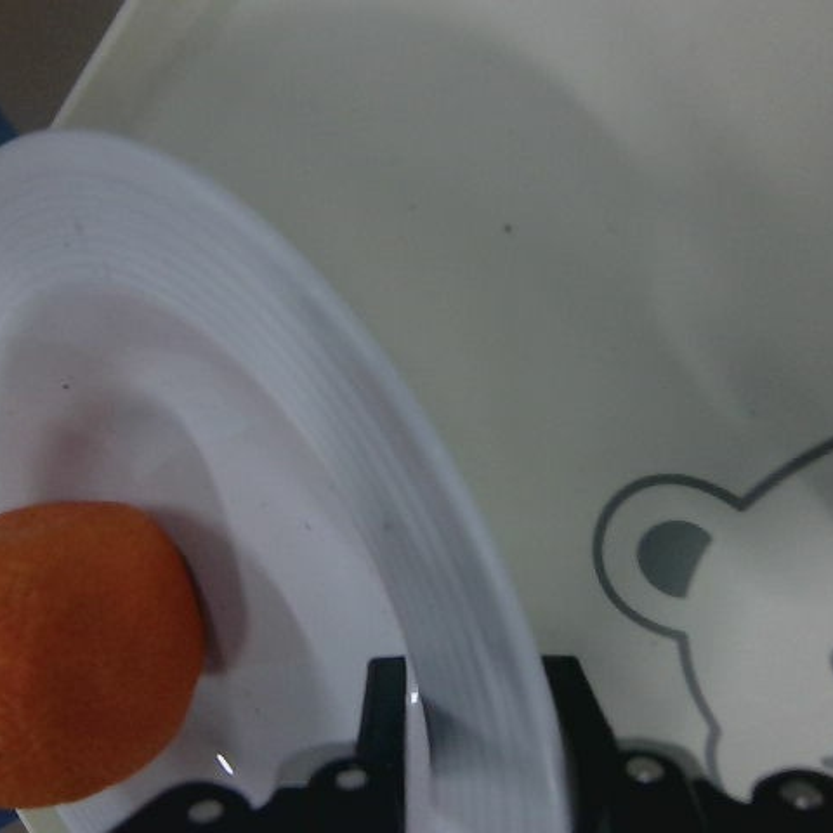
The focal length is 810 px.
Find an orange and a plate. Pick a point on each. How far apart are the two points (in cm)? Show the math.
Orange: pixel (47, 641), depth ≈ 18.1 cm
Plate: pixel (127, 342), depth ≈ 19.0 cm
Gap across the image ≈ 6.9 cm
Depth gap = 19.0 - 18.1 = 0.9 cm
Distance = √(gap across the image² + depth gap²) = √(6.9² + 0.9²) = 7.0 cm
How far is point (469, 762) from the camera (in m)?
0.138
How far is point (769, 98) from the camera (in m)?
0.137
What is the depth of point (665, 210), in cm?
15.0
